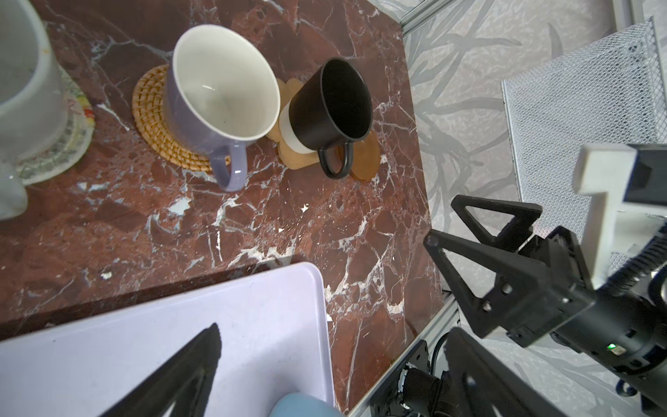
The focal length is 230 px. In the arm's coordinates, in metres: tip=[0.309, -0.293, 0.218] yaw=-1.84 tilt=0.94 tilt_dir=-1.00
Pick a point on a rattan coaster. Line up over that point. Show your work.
Rattan coaster: at (151, 119)
Going straight down, the gripper lands at: (197, 290)
Offset right in the image ≈ -0.053 m
Offset up in the image ≈ 0.154 m
Image right, in the arm's axes = (cos(yaw), sin(yaw)) = (cos(-1.84), sin(-1.84)) = (-0.266, -0.964)
Image up, in the arm's axes = (-sin(yaw), cos(yaw)) = (0.964, -0.266)
Move = offset right × image right + offset up × image up = -0.053 × (-0.266, -0.964) + 0.154 × (0.964, -0.266) = (0.163, 0.010) m
Target = tip + move = (0.309, -0.293) + (0.163, 0.010) = (0.472, -0.283) m
Distance to move = √(0.163² + 0.010²) = 0.163 m
Lined up before moving (within 0.02 m)? 0.163 ≥ 0.02, so no
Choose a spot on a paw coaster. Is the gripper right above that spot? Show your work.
Paw coaster: at (292, 159)
Going straight down, the gripper lands at: (197, 290)
Offset right in the image ≈ 0.108 m
Offset up in the image ≈ 0.157 m
Image right, in the arm's axes = (cos(yaw), sin(yaw)) = (cos(-1.84), sin(-1.84)) = (-0.266, -0.964)
Image up, in the arm's axes = (-sin(yaw), cos(yaw)) = (0.964, -0.266)
Move = offset right × image right + offset up × image up = 0.108 × (-0.266, -0.964) + 0.157 × (0.964, -0.266) = (0.123, -0.146) m
Target = tip + move = (0.309, -0.293) + (0.123, -0.146) = (0.432, -0.439) m
Distance to move = √(0.123² + (-0.146)²) = 0.191 m
Lined up (within 0.02 m)? 0.191 ≥ 0.02, so no
